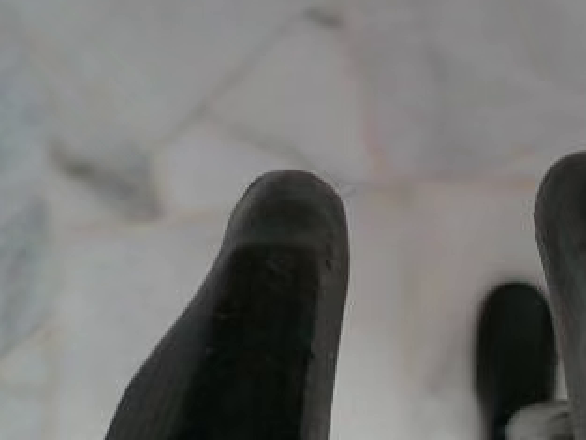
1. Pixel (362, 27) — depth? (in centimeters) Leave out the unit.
67.2
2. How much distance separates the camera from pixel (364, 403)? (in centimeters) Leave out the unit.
65.4
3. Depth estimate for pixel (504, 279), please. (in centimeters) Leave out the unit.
64.1
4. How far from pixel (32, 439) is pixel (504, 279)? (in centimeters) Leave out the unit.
42.7
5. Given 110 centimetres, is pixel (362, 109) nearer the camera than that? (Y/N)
Y
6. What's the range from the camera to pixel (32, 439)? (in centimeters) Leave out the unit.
69.8
